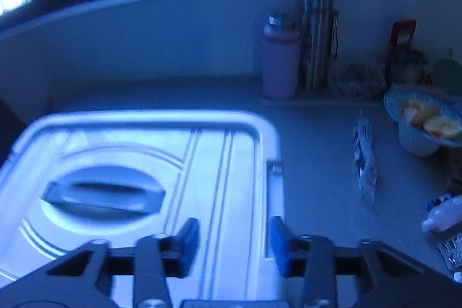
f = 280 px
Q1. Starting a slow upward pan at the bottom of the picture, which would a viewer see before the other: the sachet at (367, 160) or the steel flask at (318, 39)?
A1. The sachet

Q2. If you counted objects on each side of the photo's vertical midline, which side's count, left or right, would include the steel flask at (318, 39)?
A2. Right

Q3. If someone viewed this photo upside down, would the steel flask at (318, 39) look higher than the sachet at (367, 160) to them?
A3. No

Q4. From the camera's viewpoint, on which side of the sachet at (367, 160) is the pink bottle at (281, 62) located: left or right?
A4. Left

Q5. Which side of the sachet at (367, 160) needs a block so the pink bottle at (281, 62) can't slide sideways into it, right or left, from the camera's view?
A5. Left

